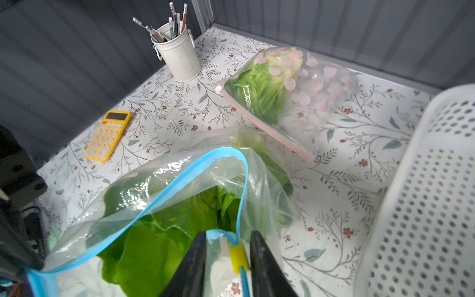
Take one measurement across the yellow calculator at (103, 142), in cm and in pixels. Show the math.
Actual size ≈ 13.7 cm
Endpoints: (94, 159), (120, 111)
Size in pixels = √((120 - 94)² + (159 - 111)²) = 55 px
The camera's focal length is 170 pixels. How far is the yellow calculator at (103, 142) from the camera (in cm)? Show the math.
Distance = focal length × actual size / size in pixels = 170 × 13.7 / 55 = 42.3 cm
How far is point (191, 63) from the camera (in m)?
0.465
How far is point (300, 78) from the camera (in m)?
0.321
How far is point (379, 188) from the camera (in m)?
0.261
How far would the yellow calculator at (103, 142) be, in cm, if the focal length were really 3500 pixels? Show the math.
Distance = focal length × actual size / size in pixels = 3500 × 13.7 / 55 = 871.8 cm
